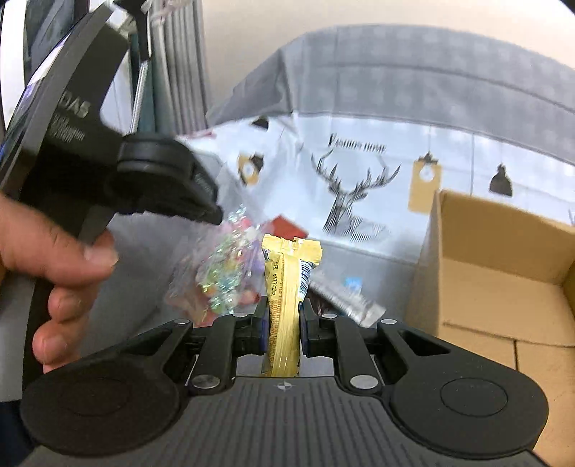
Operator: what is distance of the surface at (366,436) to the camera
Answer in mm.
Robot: Approximately 39 millimetres
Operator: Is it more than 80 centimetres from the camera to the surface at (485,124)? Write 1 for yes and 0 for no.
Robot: 0
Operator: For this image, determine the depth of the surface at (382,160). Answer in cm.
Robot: Approximately 53.1 centimetres
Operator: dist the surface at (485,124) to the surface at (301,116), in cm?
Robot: Approximately 43.7 centimetres
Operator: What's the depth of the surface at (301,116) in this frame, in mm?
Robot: Approximately 607 millimetres
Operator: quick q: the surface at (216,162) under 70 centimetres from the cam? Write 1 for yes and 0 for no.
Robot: 1
